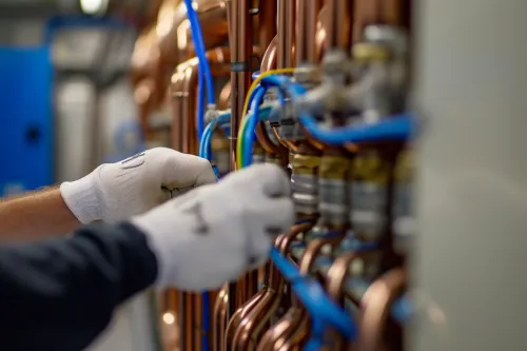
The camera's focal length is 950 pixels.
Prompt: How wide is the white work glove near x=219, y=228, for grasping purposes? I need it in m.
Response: I'd estimate 0.093 metres.

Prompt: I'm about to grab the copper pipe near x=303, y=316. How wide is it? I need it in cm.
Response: 1.8 centimetres wide.

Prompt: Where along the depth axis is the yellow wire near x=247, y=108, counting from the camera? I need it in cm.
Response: The camera is 109.8 centimetres from the yellow wire near x=247, y=108.

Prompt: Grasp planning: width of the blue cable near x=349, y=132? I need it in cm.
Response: About 1.6 centimetres across.

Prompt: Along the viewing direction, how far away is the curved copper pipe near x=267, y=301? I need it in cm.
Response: It's about 108.0 centimetres away.

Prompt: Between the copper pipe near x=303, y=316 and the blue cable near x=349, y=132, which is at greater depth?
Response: Looks like the copper pipe.

